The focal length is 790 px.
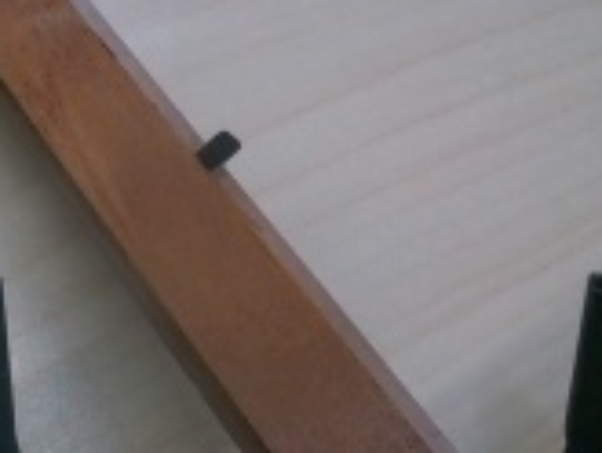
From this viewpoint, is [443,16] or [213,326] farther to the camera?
[443,16]

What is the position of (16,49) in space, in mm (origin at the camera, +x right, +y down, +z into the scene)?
(-42, -26, 113)

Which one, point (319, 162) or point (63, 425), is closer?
point (63, 425)

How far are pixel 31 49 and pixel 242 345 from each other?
0.187 ft

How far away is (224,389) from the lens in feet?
0.28

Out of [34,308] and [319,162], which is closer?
[34,308]

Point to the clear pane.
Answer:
[534,111]

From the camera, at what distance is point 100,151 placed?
0.10 m

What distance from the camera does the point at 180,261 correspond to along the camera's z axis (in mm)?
95

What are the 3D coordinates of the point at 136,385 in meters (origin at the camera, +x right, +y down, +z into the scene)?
(-0.028, 0.026, 0.128)

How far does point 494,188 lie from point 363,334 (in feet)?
0.17

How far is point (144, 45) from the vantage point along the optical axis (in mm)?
161

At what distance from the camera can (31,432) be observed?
0.12 meters

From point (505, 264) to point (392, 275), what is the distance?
0.03m

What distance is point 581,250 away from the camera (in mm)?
180

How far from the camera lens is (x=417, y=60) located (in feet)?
0.62

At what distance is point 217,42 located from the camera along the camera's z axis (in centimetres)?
16.8
